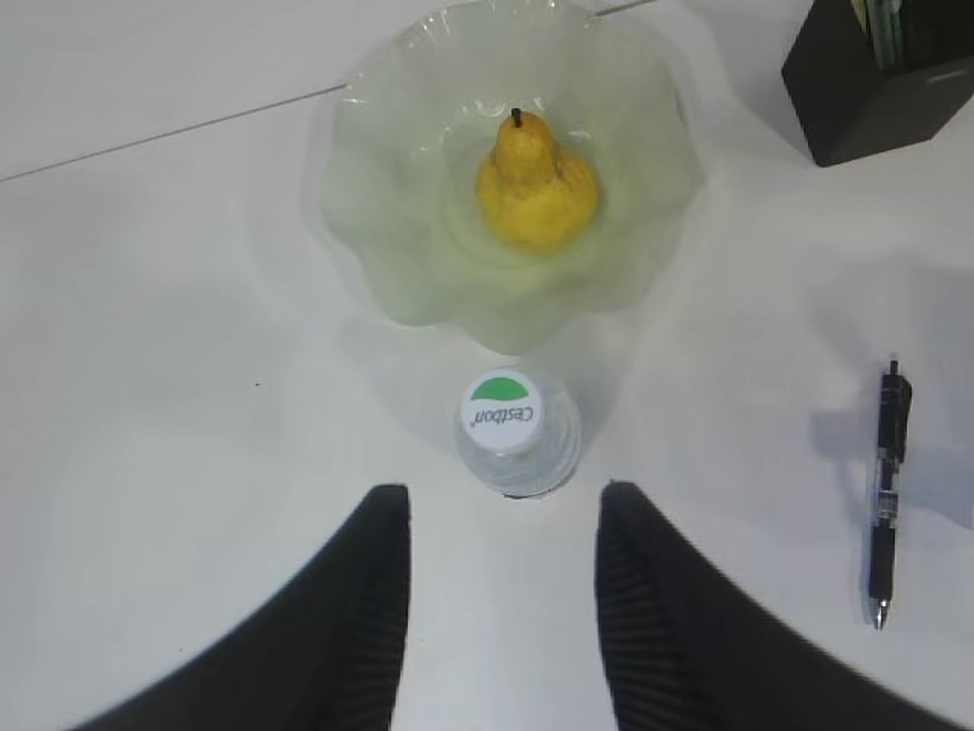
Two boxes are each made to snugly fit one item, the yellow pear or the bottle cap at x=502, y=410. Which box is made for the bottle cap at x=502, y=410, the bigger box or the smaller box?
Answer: The smaller box
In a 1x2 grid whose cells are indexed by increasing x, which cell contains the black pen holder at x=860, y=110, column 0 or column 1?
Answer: Column 1
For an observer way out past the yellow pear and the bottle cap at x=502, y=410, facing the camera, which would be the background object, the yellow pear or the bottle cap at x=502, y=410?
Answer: The bottle cap
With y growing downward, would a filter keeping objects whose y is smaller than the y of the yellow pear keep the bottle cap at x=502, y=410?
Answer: No
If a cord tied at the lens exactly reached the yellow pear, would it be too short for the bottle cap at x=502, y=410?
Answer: No
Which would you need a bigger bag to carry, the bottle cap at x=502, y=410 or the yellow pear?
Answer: The yellow pear
